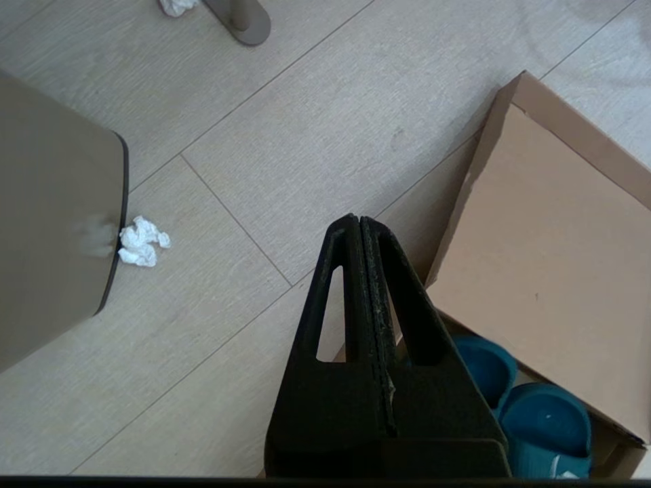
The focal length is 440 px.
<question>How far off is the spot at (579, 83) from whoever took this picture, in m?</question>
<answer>I'd estimate 0.593 meters.</answer>
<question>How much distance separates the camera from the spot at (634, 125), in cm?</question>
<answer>Somewhere near 60.8 centimeters.</answer>
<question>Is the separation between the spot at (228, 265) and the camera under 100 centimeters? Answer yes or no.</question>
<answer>Yes.</answer>
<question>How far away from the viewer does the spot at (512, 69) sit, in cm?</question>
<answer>Approximately 57.9 centimeters.</answer>
